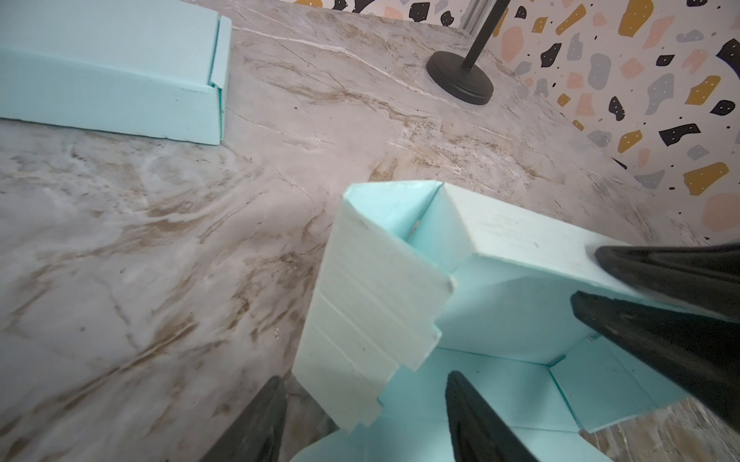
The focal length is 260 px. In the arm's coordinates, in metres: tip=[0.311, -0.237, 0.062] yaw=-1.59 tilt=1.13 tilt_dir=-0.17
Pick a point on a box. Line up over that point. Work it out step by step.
Box: at (106, 64)
Where the gripper would land: (361, 394)
Gap right in the image ≈ -0.150 m
Gap up in the image ≈ 0.150 m
Image right, in the arm's axes = (cos(yaw), sin(yaw)) = (cos(-1.59), sin(-1.59)) = (-0.019, -1.000)
Image up, in the arm's axes = (-sin(yaw), cos(yaw)) = (1.000, -0.019)
Move = gap right × image right + gap up × image up = -0.150 × (-0.019, -1.000) + 0.150 × (1.000, -0.019) = (0.153, 0.147) m
Target = tip + move = (0.311, -0.237) + (0.153, 0.147) = (0.464, -0.090) m
Length of the move = √(0.153² + 0.147²) = 0.212 m
Lined up before moving (within 0.02 m)? 0.212 ≥ 0.02, so no
